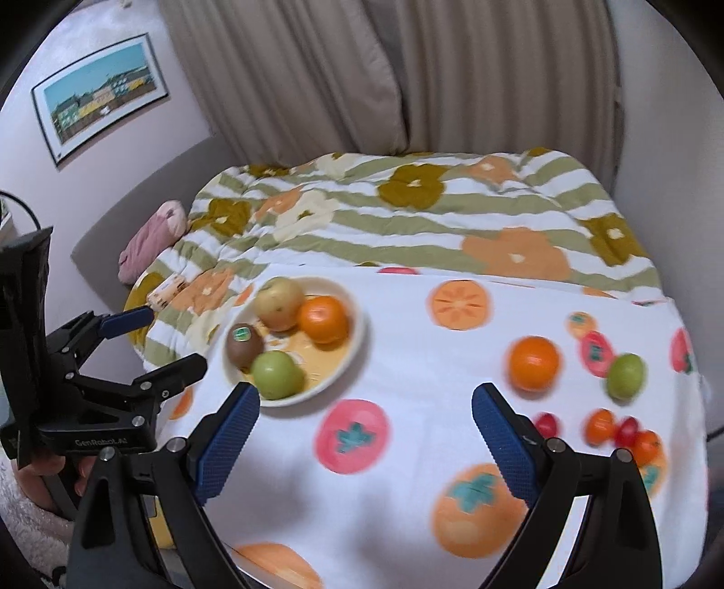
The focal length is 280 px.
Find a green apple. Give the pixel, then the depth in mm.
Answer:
(277, 374), 274 mm

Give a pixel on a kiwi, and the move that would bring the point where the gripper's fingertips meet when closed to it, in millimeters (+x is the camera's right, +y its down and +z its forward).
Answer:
[244, 344], offset (-149, 6, 195)

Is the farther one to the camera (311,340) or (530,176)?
(530,176)

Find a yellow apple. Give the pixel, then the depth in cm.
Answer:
(278, 303), 33.0 cm

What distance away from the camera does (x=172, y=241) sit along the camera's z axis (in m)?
0.891

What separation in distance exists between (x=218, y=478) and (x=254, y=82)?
162.3cm

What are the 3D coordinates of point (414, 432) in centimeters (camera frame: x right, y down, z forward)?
(5.1, 12.0, 25.1)

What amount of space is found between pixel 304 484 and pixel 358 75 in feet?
4.113

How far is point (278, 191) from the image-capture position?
115.7 centimetres

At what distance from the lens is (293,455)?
26.0 cm

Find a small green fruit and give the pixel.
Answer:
(625, 376)

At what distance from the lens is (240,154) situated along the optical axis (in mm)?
1366

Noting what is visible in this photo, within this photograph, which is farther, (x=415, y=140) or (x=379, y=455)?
(x=415, y=140)

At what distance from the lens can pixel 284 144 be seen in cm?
130.9

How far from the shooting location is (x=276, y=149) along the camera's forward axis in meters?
1.323

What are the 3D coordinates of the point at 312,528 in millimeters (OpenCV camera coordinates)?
(-48, 209, 203)

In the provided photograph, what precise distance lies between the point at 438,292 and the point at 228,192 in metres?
1.176

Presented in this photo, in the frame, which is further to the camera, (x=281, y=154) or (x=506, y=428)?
(x=281, y=154)

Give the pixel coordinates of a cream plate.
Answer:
(357, 335)

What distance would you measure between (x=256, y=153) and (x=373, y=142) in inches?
29.25

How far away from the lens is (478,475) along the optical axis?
0.677ft

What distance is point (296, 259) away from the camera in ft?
2.651
